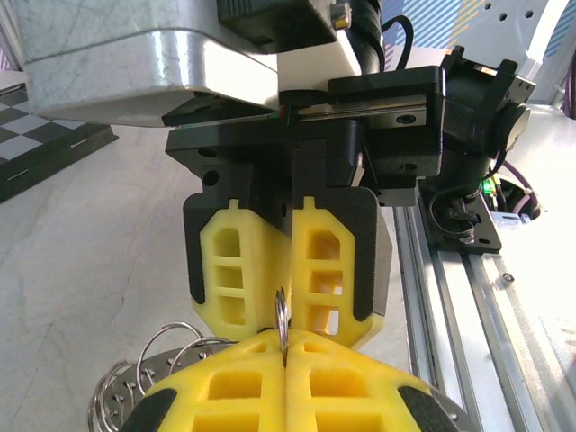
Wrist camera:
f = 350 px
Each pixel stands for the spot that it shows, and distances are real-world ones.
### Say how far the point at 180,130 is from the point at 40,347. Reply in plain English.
Measured point to point, the point at 180,130 and the point at 40,347 are 23.4 cm apart.

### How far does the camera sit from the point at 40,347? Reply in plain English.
From where the picture was taken, the point at 40,347 is about 26.0 cm away.

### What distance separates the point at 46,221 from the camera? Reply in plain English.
The depth of the point at 46,221 is 36.2 cm.

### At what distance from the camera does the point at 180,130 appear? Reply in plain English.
From where the picture was taken, the point at 180,130 is about 12.7 cm away.

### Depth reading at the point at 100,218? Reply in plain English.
The picture puts the point at 100,218 at a depth of 36.8 cm.

